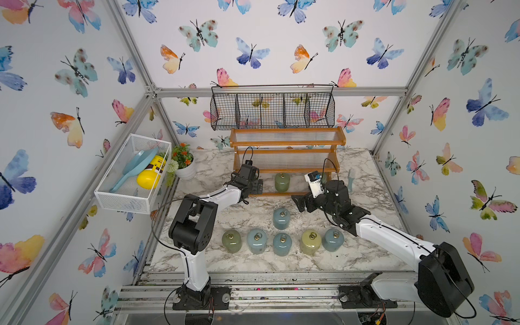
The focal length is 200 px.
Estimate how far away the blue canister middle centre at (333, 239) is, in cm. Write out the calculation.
Actual span ~ 8.6 cm
Edge pixels: (322, 239), (344, 239)
Apparent span = 344 - 322 = 22 px
Depth = focal length * actual span / apparent span = 200 * 8.6 / 22 = 78.2 cm
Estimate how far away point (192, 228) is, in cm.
51.9
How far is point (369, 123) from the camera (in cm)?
112.1
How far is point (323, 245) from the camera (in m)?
0.875
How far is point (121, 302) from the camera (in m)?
0.749
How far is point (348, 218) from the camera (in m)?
0.606
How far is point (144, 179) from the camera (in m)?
0.712
